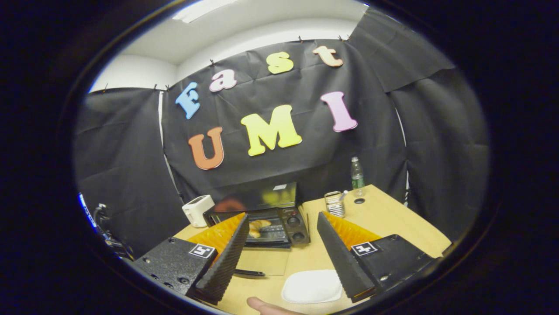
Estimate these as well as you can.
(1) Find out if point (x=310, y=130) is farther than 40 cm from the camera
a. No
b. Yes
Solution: b
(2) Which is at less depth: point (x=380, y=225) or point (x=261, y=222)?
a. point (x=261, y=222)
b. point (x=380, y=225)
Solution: b
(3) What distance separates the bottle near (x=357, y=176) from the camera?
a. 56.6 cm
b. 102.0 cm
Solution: a
